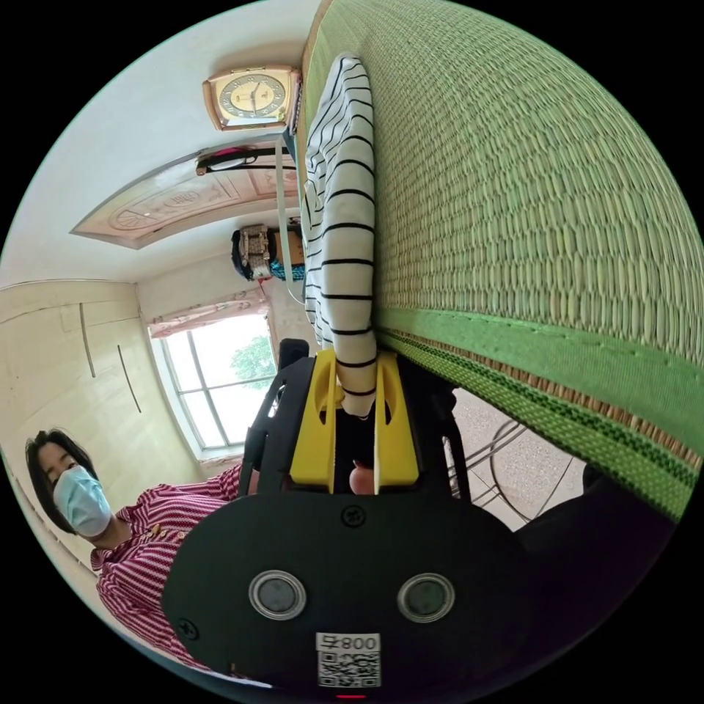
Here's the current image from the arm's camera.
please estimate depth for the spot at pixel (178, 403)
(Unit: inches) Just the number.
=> 95.7
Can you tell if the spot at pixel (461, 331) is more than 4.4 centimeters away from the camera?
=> Yes.
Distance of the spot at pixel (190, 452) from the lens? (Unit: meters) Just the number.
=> 2.514
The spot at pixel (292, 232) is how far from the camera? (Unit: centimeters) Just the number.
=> 169.3
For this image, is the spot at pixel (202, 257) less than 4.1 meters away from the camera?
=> Yes.
